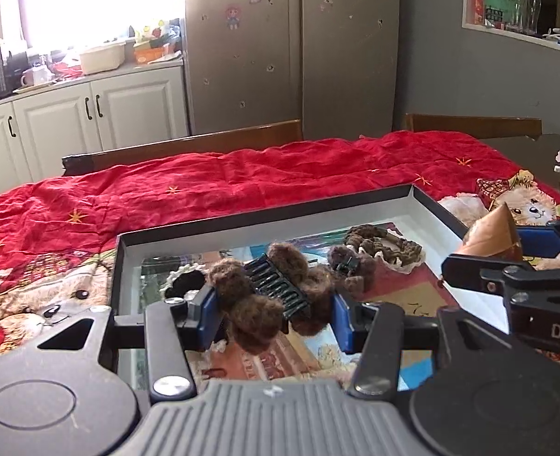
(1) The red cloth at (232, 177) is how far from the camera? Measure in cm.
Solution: It's roughly 45.9 centimetres from the lens.
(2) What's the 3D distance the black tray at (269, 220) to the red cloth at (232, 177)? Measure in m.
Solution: I'd say 0.149 metres.
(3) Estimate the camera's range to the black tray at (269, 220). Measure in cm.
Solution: That's 33.4 centimetres.
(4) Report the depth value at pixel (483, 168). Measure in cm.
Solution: Pixel (483, 168) sits about 48.5 centimetres away.
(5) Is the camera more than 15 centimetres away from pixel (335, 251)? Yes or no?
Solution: Yes.
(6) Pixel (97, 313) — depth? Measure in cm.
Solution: 8.9 centimetres.
